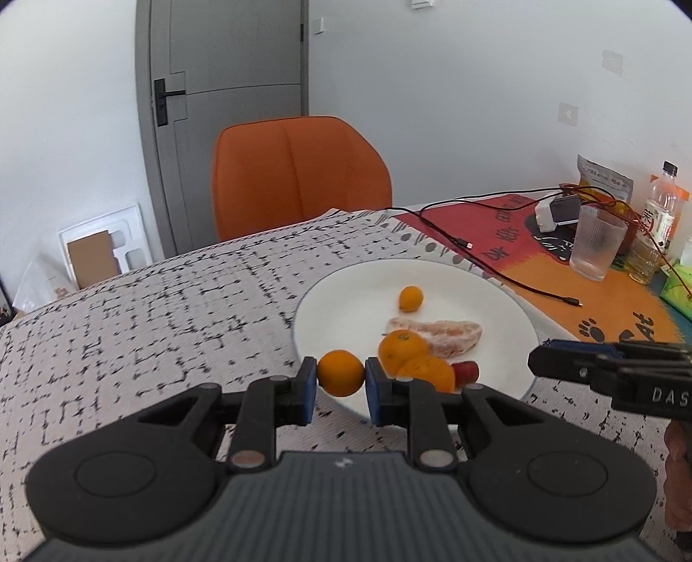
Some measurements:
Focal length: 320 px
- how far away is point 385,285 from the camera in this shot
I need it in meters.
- Approx. 0.324 m
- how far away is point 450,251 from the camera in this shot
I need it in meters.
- Approx. 0.406 m
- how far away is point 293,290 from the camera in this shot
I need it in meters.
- Approx. 0.347 m
